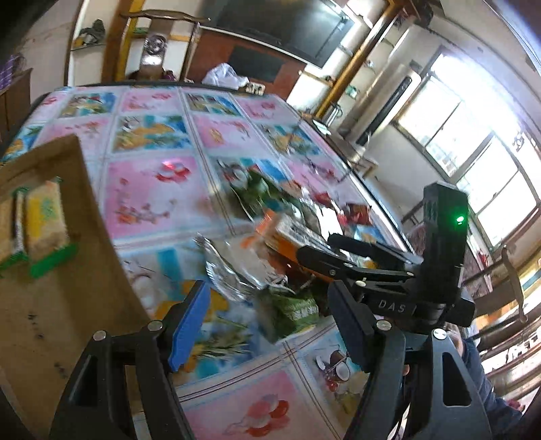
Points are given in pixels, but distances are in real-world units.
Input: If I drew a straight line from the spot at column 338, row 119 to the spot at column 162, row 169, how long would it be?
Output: 260.5 cm.
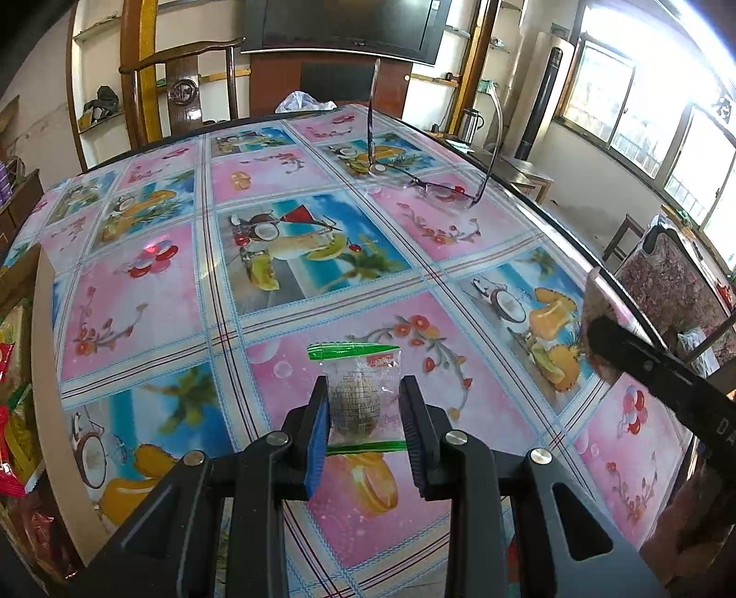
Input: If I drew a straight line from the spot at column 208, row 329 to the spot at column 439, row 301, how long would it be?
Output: 15.0 cm.
